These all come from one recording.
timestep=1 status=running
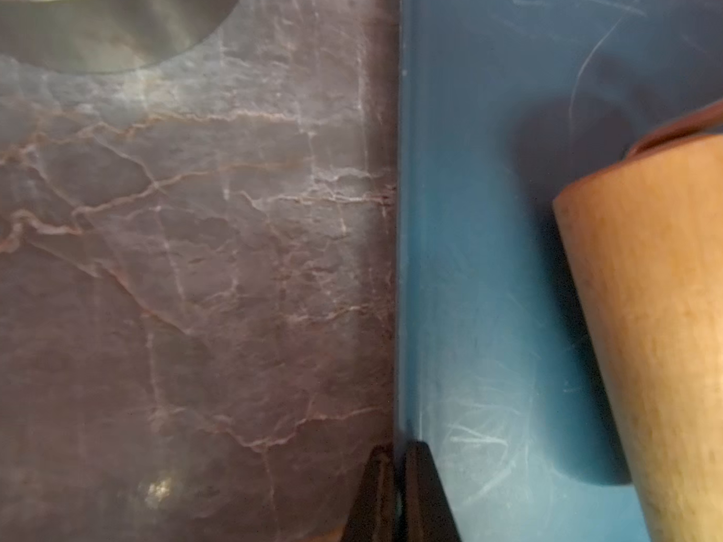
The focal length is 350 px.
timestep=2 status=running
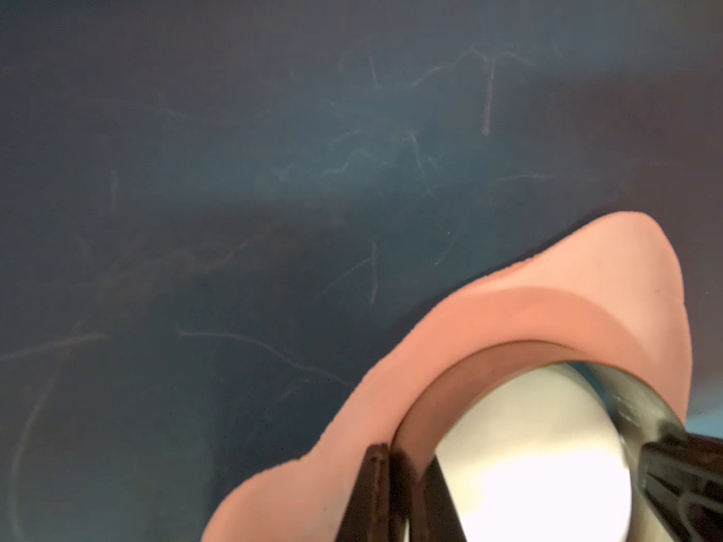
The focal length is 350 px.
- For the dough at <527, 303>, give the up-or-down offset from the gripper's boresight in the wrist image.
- From the hand camera's perspective, the dough at <527, 303> is offset from the gripper centerline by 1.2 in up.
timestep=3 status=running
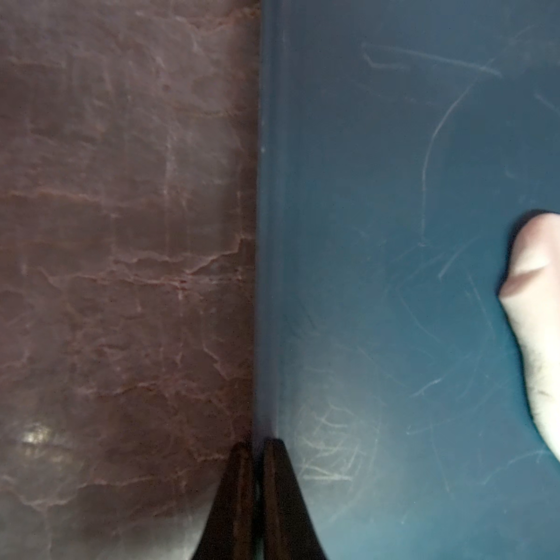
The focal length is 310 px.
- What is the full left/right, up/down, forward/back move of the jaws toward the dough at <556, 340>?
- Your fingertips get to the dough at <556, 340> if you move the hand 4.0 in right, 0.9 in up and 1.0 in forward.
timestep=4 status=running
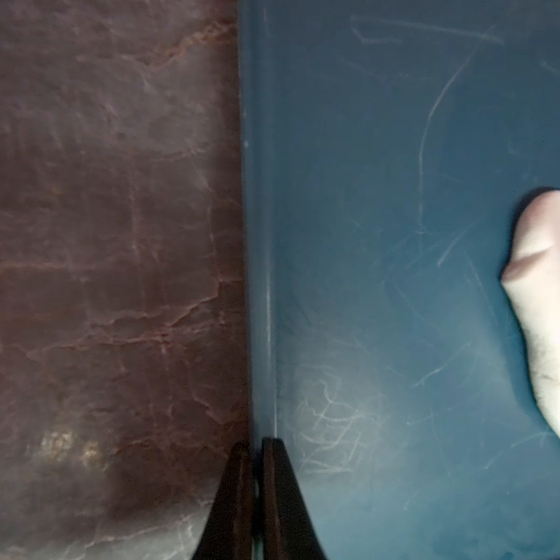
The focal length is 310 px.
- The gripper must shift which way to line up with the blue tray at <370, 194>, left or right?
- In this image, the blue tray at <370, 194> sits on the gripper's right.
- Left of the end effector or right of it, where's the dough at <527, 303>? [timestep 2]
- The lateral correction needed for the dough at <527, 303> is to the right.
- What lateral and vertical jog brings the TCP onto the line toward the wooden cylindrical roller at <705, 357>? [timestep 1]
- The sideways and vertical offset from the gripper's axis to the wooden cylindrical roller at <705, 357> is 2.5 in right and 1.5 in up.
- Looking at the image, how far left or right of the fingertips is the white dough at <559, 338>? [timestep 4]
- Seen from the wrist camera, the white dough at <559, 338> is offset from the fingertips by 4.0 in right.
